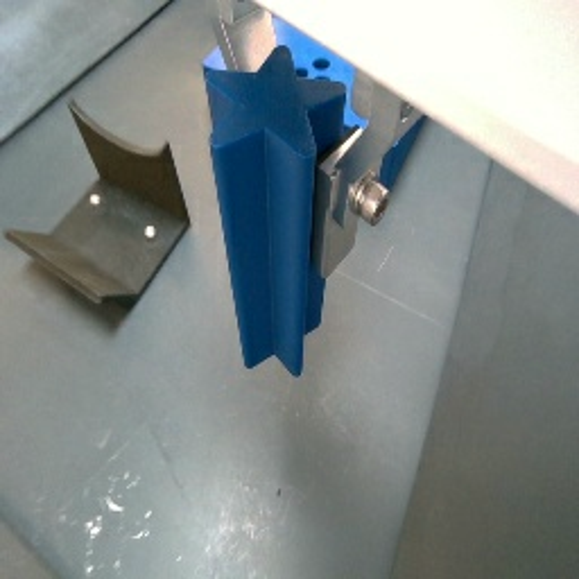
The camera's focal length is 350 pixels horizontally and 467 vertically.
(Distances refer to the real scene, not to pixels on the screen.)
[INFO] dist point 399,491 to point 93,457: 22 centimeters
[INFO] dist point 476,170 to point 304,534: 32 centimeters
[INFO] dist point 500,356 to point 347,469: 12 centimeters
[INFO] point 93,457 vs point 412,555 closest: point 412,555
